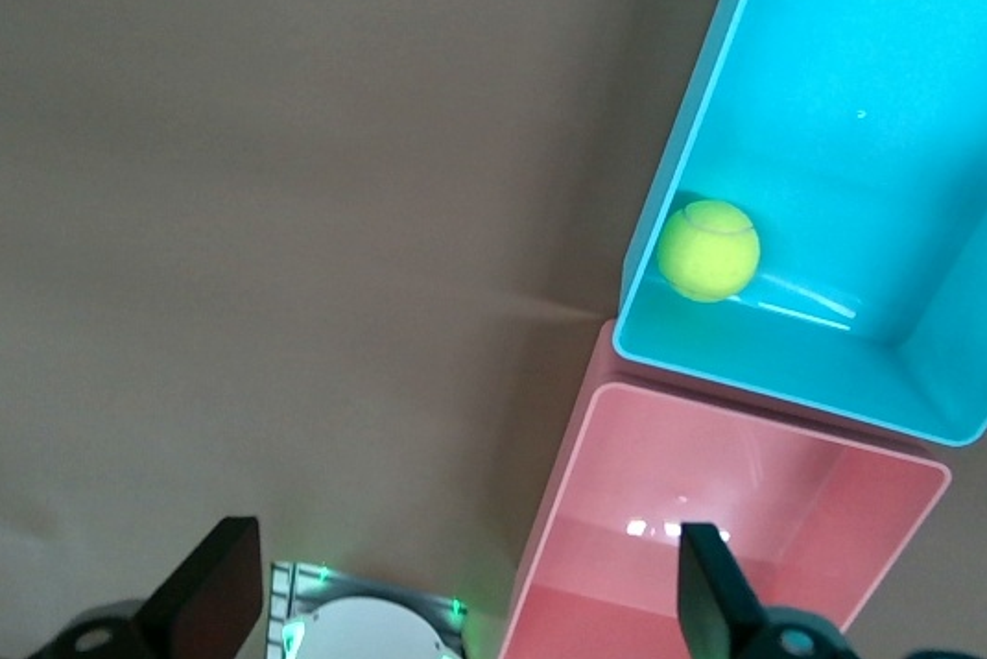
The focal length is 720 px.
object width the tennis ball at [709, 246] (m): 0.064
camera-to-tennis ball at [709, 246] distance (m): 0.451
closest to lens, the pink bin at [816, 510] or the blue bin at [897, 98]: blue bin
